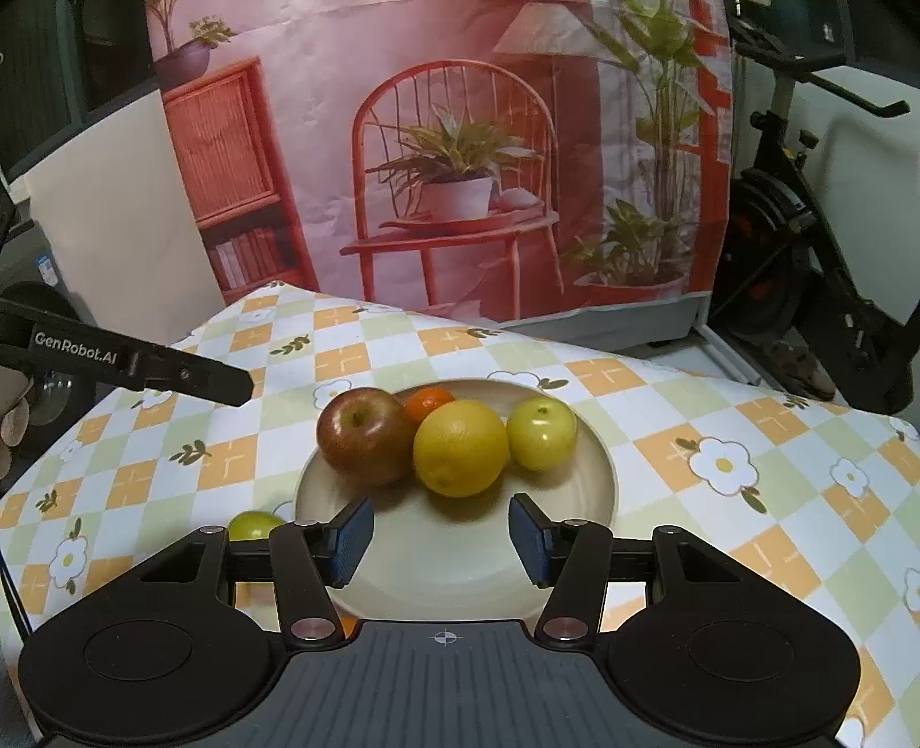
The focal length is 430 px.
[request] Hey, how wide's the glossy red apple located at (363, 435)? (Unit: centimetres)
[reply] Something like 5.7 centimetres.
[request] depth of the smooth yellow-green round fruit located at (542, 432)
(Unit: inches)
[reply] About 10.1 inches from the camera.
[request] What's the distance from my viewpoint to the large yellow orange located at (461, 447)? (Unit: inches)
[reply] 9.3 inches, roughly.
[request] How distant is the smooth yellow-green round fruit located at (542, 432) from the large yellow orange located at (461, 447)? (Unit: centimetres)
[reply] ~5.4 centimetres
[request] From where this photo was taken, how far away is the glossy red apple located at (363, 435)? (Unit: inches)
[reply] About 10.0 inches from the camera.
